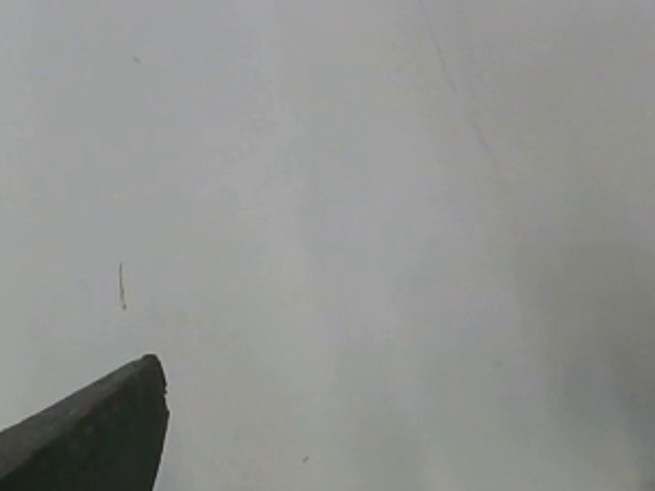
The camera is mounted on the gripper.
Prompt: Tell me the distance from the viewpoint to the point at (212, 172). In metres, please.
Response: 0.449 meters

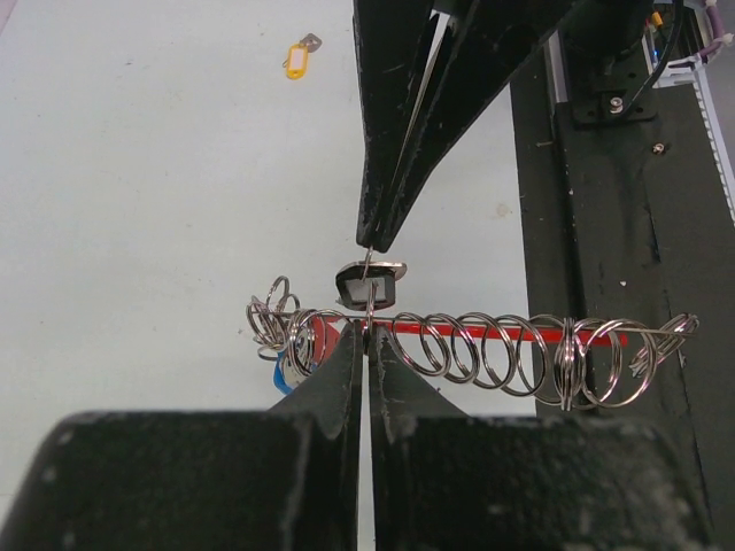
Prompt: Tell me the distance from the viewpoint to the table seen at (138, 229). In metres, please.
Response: 0.467 meters

